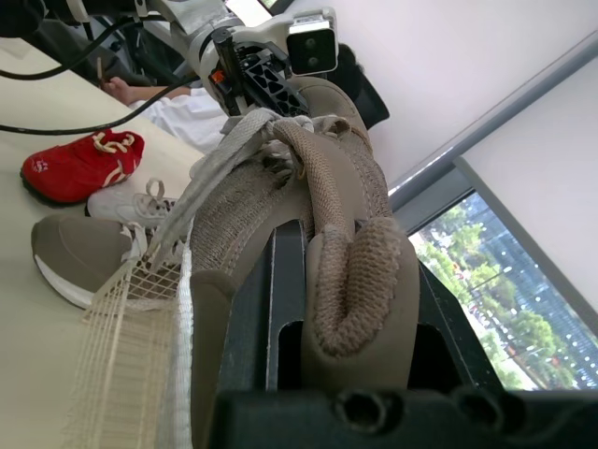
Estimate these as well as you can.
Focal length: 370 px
The surface at (44, 260) has a depth from the camera of 0.338 m.
Relative to the camera, the surface at (563, 32) sits at a depth of 1.021 m.
The surface at (579, 251) has a depth from the camera of 0.963 m.
The distance from the camera to the surface at (399, 276) is 0.060 m.
